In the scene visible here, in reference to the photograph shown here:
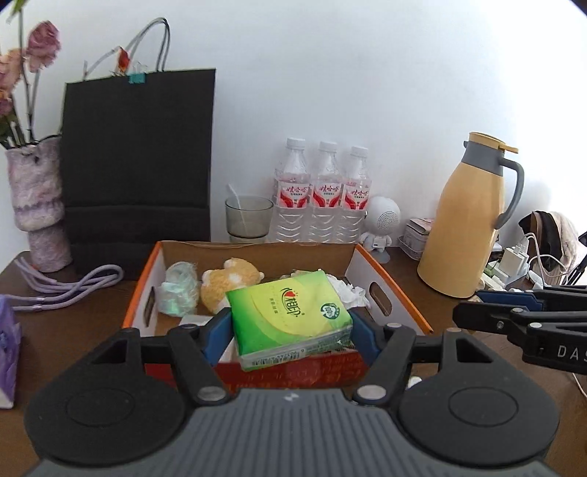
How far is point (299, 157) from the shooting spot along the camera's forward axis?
45.8cm

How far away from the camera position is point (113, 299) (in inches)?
13.56

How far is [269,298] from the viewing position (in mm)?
154

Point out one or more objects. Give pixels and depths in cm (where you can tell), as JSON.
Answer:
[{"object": "grey glass", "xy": [248, 218]}, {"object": "clear plastic wrapper", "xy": [178, 290]}, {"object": "open cardboard box", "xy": [389, 290], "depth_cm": 36.0}, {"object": "black paper bag", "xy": [139, 165], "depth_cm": 33.4}]

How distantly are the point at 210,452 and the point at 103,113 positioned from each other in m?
0.42

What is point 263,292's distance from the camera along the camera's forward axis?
0.16m

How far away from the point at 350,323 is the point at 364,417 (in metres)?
0.09

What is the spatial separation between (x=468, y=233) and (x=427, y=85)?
1.106ft

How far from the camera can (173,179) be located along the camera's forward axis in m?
0.35

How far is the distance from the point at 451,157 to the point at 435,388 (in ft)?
2.24

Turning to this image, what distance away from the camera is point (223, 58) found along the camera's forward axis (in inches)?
14.87

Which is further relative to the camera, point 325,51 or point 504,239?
point 504,239

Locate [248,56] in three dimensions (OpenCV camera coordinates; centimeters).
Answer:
(-7.7, -32.7, 38.7)

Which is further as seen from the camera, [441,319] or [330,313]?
[441,319]

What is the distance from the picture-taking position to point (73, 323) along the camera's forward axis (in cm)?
28.0

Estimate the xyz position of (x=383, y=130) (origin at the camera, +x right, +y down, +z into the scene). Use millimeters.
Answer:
(187, -238, 507)

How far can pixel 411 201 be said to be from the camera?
0.60 m

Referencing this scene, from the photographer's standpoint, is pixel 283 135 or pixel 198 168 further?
pixel 283 135
